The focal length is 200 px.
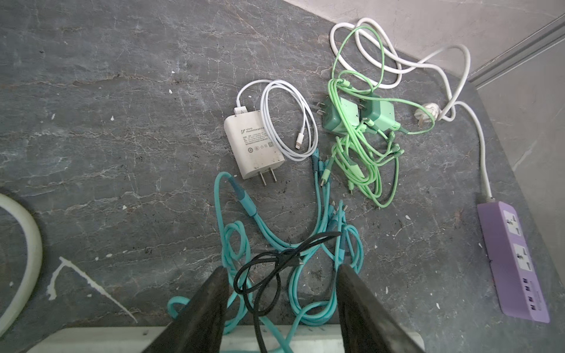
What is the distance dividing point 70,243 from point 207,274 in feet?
0.332

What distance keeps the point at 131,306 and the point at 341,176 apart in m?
0.238

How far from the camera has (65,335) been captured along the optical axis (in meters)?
0.120

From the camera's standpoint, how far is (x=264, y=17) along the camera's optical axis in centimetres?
30.5

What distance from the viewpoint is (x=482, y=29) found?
0.444 metres

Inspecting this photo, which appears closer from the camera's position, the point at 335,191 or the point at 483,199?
the point at 335,191

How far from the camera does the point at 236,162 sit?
8.20 inches

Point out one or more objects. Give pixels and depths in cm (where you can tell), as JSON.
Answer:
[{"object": "white charger", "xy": [254, 146], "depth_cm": 19.8}, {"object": "purple strip", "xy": [513, 259], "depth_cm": 29.6}, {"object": "teal cables", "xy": [244, 200]}, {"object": "black cable", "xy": [318, 238]}, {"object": "bench", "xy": [122, 122], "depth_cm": 18.4}]

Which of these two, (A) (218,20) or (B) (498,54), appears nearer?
(A) (218,20)

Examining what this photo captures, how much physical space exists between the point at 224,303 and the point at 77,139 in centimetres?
18.4

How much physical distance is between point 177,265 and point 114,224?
0.192 feet

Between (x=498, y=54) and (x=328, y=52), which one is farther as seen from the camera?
(x=498, y=54)

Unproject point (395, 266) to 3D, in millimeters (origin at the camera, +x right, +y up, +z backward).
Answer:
(141, -117, -247)

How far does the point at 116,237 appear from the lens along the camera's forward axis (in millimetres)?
156

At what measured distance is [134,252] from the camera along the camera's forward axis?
15.8cm

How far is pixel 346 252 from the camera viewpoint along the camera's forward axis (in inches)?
8.99

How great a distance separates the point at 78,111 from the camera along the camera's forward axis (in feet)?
0.571

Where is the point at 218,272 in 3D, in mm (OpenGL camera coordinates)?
(-28, -43, -86)
